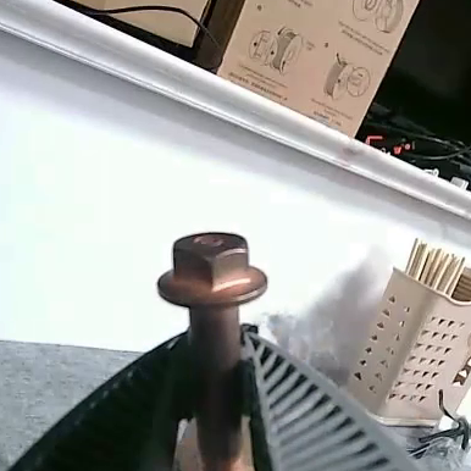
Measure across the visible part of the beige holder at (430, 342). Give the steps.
Actual size ≈ 15.3 cm
Opposite edges: (396, 424), (450, 297)
Apparent size = √((450 − 396)² + (424 − 297)²) = 138 px
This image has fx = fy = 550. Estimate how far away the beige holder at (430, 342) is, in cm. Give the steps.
Distance = focal length × actual size ÷ apparent size = 550 × 15.3 ÷ 138 = 61.0 cm
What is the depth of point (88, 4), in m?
0.404
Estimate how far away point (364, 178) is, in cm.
62.2
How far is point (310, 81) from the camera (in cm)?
56.1
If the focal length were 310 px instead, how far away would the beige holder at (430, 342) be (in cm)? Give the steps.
Distance = focal length × actual size ÷ apparent size = 310 × 15.3 ÷ 138 = 34.4 cm
